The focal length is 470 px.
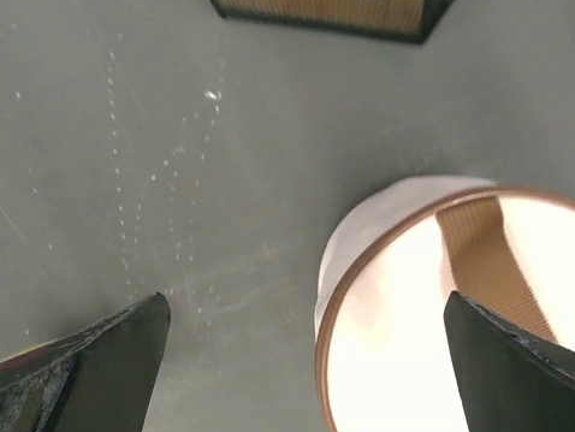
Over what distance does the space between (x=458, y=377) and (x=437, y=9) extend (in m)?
0.250

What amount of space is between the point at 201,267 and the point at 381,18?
0.236 metres

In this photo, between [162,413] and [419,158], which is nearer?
[419,158]

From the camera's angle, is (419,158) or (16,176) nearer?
(419,158)

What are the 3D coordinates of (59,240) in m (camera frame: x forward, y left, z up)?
(0.406, 0.191, -0.021)

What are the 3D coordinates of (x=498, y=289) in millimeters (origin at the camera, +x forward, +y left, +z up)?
(204, -95, -33)

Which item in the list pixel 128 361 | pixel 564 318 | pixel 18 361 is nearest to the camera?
pixel 18 361

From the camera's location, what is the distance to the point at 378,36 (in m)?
0.367

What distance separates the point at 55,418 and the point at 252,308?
30.8 cm

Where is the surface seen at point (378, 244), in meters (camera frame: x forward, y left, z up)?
(0.200, -0.039, -0.012)

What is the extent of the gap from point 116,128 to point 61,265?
0.125m

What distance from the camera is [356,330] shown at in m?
0.207

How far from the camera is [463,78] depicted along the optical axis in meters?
0.363

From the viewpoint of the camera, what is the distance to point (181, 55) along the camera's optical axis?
38.6 centimetres

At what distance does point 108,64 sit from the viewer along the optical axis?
392mm

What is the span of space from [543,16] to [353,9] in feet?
0.501

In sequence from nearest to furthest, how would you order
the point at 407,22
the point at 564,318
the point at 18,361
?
1. the point at 18,361
2. the point at 564,318
3. the point at 407,22

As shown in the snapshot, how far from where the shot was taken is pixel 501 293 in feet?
0.667

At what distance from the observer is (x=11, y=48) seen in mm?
400

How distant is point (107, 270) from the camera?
402 millimetres

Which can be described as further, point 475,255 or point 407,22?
point 407,22

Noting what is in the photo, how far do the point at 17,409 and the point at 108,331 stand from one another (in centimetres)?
3.5

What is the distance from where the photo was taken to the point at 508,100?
0.360 m
